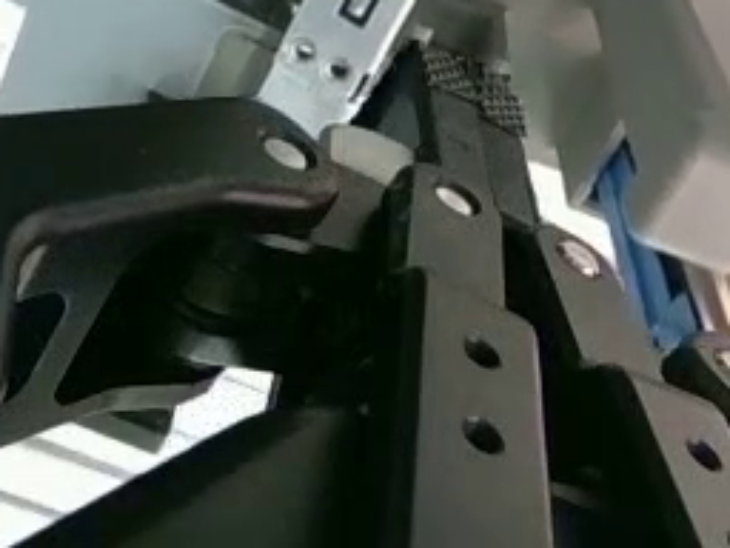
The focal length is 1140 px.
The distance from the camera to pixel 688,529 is 85 mm.
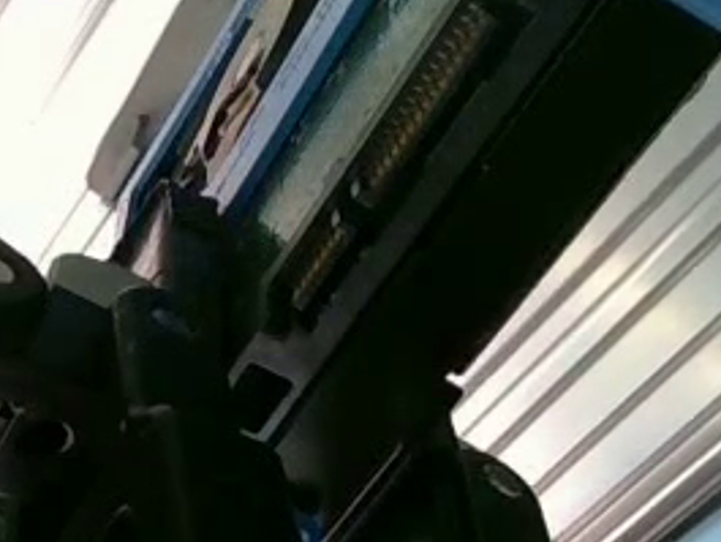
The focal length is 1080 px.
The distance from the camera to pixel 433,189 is 121 mm.
